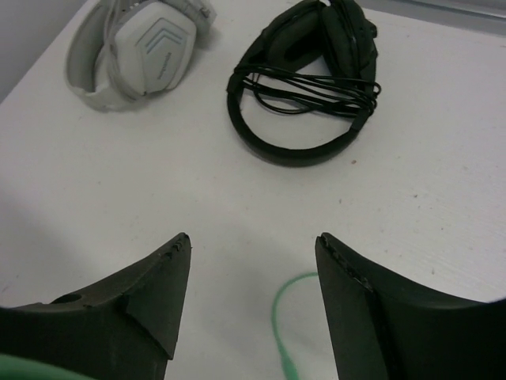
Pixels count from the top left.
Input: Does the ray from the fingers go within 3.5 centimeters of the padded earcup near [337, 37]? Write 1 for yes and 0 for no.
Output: 0
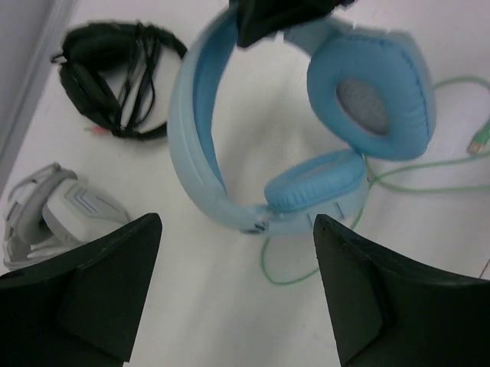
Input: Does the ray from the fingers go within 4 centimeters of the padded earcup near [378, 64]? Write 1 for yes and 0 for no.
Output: 0
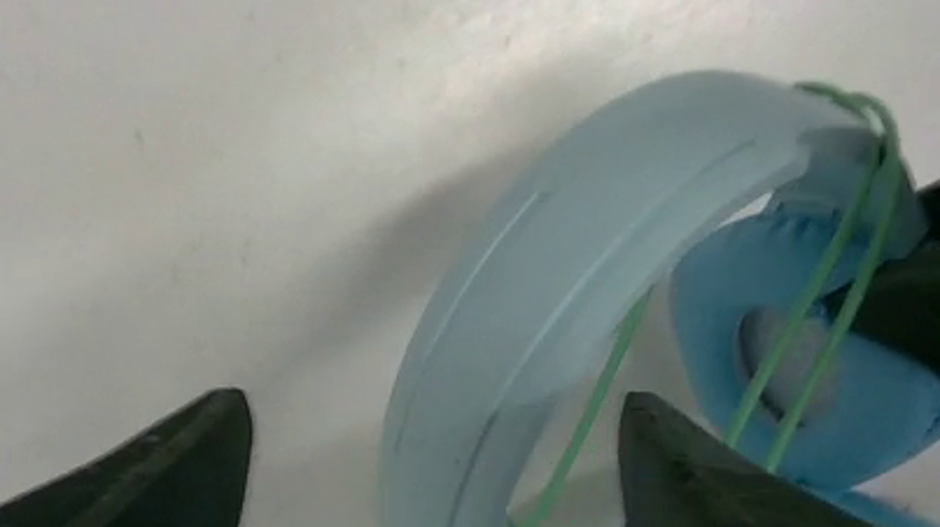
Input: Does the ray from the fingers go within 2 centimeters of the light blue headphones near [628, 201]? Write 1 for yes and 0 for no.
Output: 0
